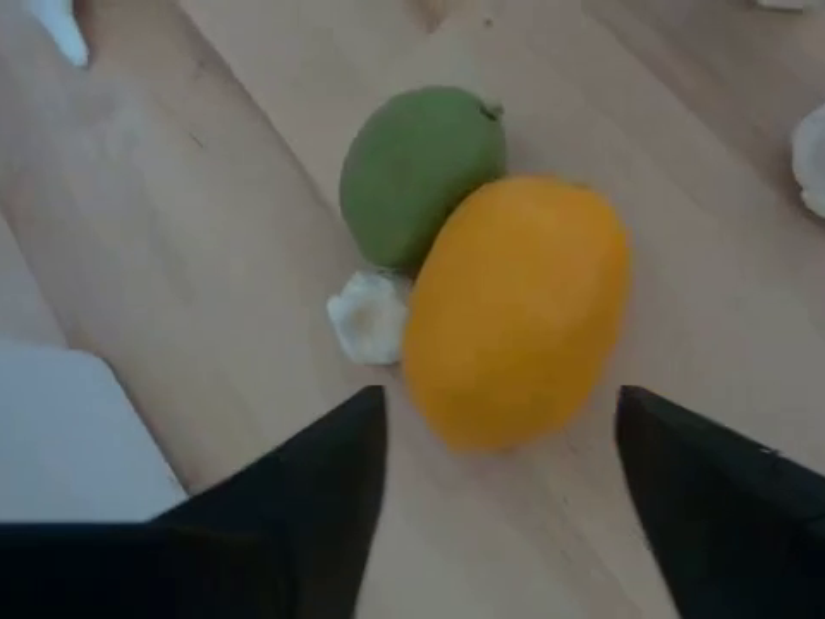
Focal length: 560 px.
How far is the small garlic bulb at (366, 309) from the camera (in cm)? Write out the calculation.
Actual size ≈ 3.1 cm
Endpoints: (361, 363), (371, 271)
Size in pixels = sqrt((371 - 361)^2 + (363 - 271)^2) = 93 px
Depth = focal length * actual size / size in pixels = 560 * 3.1 / 93 = 18.7 cm
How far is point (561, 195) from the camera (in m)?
0.146
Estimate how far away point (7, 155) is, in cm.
28.1
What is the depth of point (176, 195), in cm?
24.1
